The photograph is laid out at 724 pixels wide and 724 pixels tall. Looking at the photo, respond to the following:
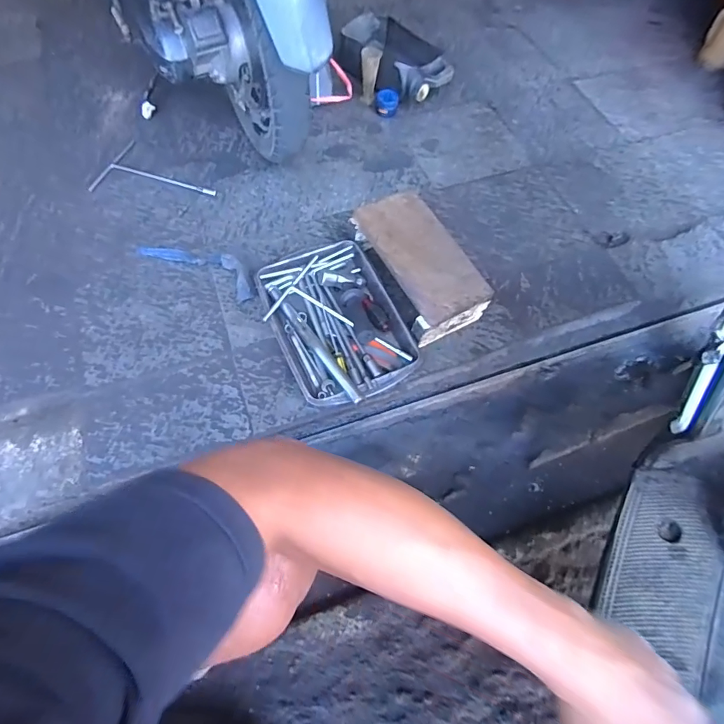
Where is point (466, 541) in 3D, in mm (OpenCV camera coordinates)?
(70, 120, 293)

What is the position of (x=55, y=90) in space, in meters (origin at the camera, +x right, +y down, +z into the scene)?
(-0.876, -0.776, 1.214)

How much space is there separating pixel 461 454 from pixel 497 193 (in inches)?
26.82

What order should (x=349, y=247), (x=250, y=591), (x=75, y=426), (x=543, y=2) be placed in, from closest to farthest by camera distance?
1. (x=250, y=591)
2. (x=75, y=426)
3. (x=349, y=247)
4. (x=543, y=2)

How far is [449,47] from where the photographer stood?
1429 mm

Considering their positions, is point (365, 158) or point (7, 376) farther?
point (365, 158)

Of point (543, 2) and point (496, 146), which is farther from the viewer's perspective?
point (543, 2)

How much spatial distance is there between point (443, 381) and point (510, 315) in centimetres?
22.4

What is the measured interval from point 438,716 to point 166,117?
1.49 metres

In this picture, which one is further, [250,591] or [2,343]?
[2,343]

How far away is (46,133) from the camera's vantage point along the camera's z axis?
1.14 m

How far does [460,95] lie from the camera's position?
51.78 inches

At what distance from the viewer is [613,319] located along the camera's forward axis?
1.00 metres

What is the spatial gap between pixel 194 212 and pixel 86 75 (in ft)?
2.16

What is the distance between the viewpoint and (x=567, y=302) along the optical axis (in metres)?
0.98

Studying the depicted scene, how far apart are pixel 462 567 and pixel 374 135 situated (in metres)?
1.20

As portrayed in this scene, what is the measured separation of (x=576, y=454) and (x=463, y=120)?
0.96 meters

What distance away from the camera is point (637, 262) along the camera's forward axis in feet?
3.44

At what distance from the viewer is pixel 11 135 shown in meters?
1.14

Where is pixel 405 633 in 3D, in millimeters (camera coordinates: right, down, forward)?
(71, 440, 700)

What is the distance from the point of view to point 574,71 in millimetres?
1377

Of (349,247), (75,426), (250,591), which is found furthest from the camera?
(349,247)

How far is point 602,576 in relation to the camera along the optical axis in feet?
1.93
